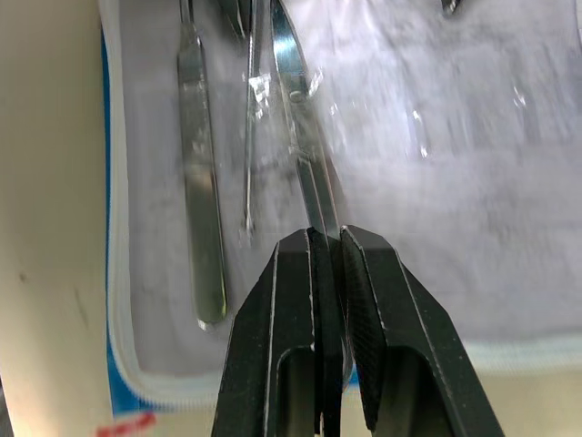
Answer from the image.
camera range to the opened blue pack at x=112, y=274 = 0.11 meters
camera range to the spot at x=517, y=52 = 0.12 meters
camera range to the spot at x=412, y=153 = 0.12 meters
